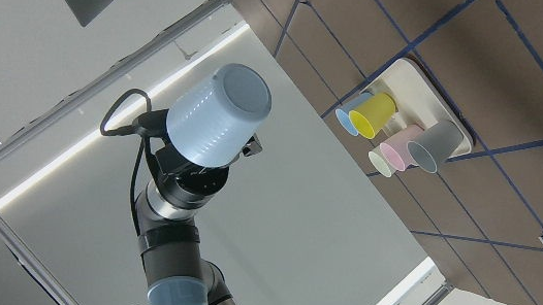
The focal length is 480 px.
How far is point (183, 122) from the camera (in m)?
0.510
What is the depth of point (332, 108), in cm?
139.4
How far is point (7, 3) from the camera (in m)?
2.420
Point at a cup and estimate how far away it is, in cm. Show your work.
Pixel: (439, 141)
Edge pixels: (415, 163), (454, 124)
Apparent size = √((454 − 415)² + (163 − 124)²) = 55 px
True size ≈ 10.5 cm
Distance from the camera = focal length × true size / apparent size = 480 × 10.5 / 55 = 91.6 cm
